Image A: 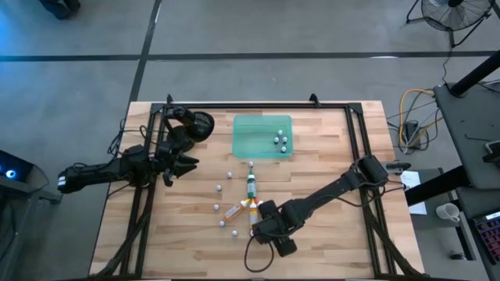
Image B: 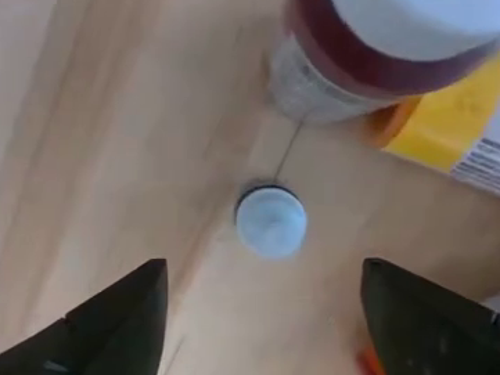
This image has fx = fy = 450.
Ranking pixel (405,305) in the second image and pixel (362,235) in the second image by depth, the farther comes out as pixel (362,235) in the second image.
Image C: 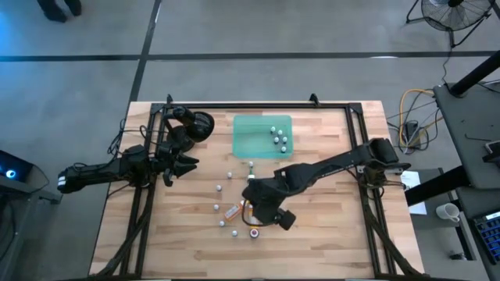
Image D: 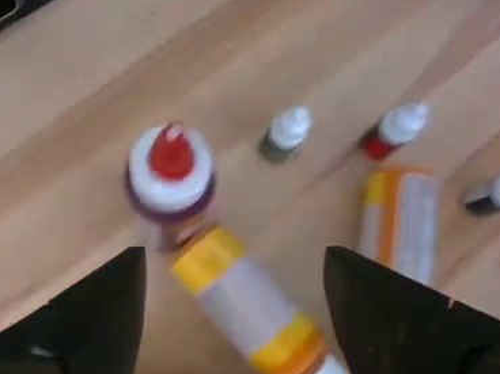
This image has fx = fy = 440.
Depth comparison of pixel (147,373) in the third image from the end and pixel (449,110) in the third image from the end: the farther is pixel (449,110) in the third image from the end.
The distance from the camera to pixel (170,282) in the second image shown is 14.6 centimeters.
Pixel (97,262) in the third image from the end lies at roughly 14.5 centimeters from the camera.
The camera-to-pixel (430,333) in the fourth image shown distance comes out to 7.3 centimeters.
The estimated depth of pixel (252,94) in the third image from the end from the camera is 14.2 centimeters.
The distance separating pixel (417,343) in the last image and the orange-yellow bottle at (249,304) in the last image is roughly 12.6 centimeters.
